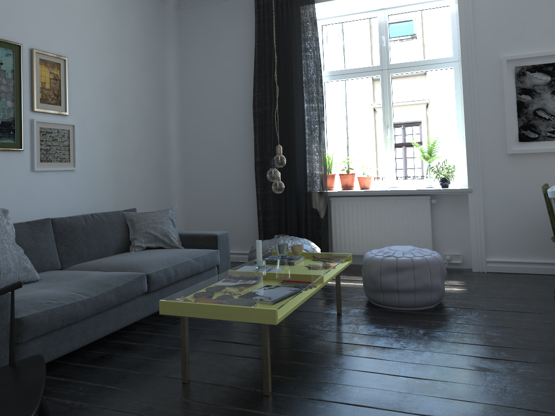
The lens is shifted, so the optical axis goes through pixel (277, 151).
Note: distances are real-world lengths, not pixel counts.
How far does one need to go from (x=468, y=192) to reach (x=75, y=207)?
11.5 ft

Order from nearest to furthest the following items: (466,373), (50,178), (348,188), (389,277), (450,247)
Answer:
(466,373), (389,277), (50,178), (450,247), (348,188)

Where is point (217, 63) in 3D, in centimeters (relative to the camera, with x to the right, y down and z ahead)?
(-70, -101, 551)

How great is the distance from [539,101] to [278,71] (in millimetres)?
2499

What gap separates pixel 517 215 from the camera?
430 centimetres

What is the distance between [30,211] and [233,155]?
227 centimetres

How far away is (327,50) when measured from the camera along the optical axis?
552cm

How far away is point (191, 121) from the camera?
562cm

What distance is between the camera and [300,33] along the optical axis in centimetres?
498

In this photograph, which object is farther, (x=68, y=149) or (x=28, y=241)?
(x=68, y=149)

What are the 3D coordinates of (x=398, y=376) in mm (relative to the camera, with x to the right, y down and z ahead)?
(575, 1070, 2267)

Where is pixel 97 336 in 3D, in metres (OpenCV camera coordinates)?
(-1.01, 1.04, 2.68)

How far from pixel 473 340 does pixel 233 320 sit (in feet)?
4.77

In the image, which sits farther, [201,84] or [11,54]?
[201,84]

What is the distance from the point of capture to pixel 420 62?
5.12m

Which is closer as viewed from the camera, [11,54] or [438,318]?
[438,318]

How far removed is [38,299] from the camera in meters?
2.44

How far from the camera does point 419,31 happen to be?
514cm

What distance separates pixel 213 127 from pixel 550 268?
12.0 ft

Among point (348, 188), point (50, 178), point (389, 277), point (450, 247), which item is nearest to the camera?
point (389, 277)

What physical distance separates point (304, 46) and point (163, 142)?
187 centimetres

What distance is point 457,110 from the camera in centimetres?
496

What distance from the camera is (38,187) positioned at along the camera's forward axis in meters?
3.75
